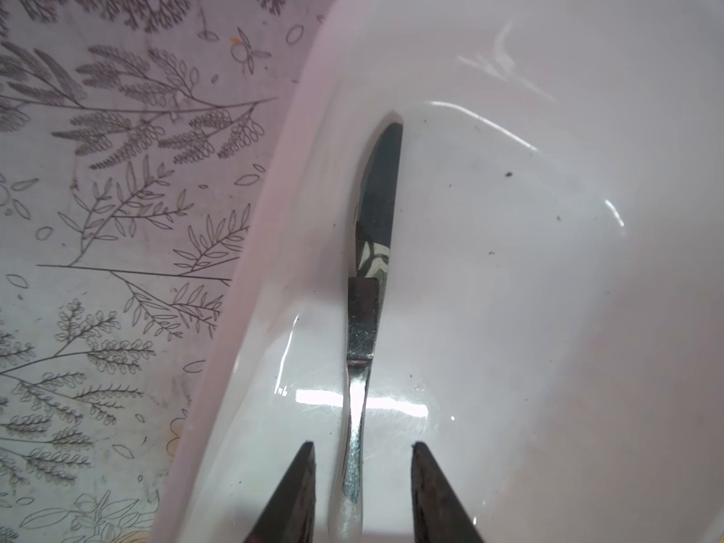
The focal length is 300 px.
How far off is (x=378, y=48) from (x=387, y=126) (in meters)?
0.025

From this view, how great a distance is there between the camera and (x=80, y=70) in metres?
0.107

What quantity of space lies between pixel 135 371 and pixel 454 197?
151mm

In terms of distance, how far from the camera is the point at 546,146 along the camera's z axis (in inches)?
5.09

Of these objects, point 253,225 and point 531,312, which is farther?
point 531,312

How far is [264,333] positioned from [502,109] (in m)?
0.131

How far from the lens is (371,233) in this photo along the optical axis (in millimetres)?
125

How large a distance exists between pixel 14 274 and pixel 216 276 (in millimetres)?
72

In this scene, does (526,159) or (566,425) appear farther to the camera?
(566,425)

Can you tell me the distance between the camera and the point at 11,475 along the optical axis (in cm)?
13.0

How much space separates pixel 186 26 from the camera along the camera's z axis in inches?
4.27

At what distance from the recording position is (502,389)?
150 mm

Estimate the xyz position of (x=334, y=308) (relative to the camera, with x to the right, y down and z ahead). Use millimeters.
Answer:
(-12, 16, 132)

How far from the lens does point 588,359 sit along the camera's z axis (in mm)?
153

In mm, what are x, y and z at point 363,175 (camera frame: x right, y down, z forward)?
(0, -35, 123)

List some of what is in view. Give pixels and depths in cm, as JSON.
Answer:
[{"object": "silver knife", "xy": [369, 263], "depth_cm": 12.8}, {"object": "white bin", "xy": [555, 70], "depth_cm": 12.4}]

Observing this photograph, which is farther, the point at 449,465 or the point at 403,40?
the point at 449,465

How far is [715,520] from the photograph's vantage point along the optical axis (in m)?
0.091
